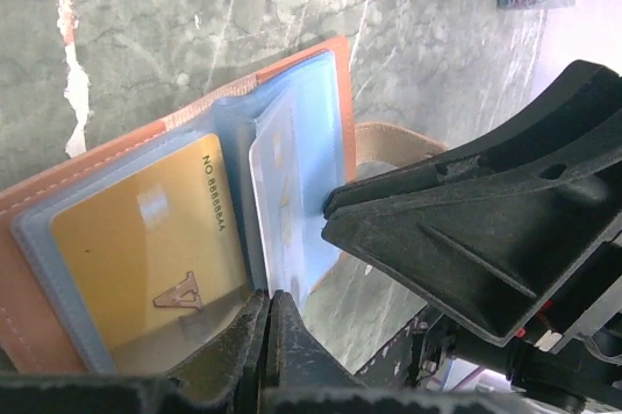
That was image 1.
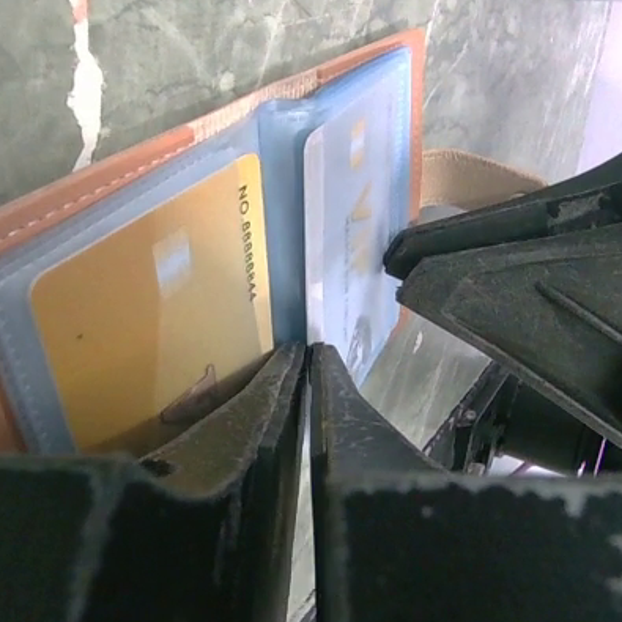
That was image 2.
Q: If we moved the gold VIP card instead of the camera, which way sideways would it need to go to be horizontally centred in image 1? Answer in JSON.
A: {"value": "right"}
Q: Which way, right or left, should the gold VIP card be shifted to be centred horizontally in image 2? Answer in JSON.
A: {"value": "right"}
